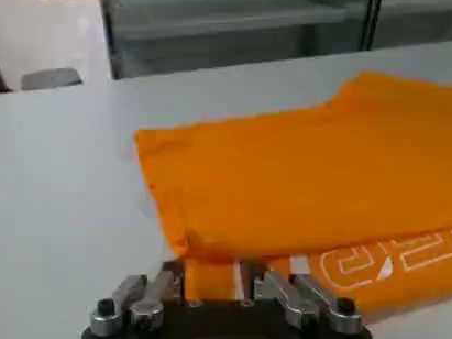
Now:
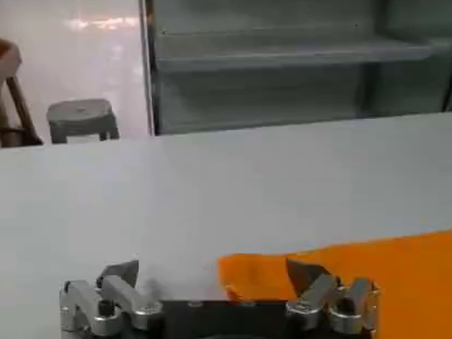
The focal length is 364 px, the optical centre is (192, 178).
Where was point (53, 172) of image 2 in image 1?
[41, 105]
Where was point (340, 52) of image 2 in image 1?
[271, 17]
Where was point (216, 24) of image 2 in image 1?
out of view
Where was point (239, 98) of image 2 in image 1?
[192, 62]
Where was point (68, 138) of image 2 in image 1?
hidden
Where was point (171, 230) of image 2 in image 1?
[113, 127]
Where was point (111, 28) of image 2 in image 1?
[73, 1]
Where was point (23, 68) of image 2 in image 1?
out of view
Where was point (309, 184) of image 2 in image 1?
[199, 102]
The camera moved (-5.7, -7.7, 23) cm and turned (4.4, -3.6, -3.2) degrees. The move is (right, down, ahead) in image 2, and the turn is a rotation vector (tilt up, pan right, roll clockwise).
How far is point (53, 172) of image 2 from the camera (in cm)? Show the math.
Same point in image 1: (41, 105)
Lens distortion: small
With the camera's turn undone = (41, 105) rotated by (-4.4, 3.6, 3.2) degrees = (72, 128)
Shift in y = 128 - 172 = -44 px
Pixels from centre = 128 - 178 = -50 px
Depth = (focal length · move down - pixels from centre · move ahead) / shift = (364 · (-7.7) - (-50) · 23) / (-44) = (-2802.8 - (-1150)) / (-44) = -1652.8 / (-44) = 37.6 cm
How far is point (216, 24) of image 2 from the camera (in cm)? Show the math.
Same point in image 1: out of view, so can't triangulate
Depth by eye ≈ 138.3 cm
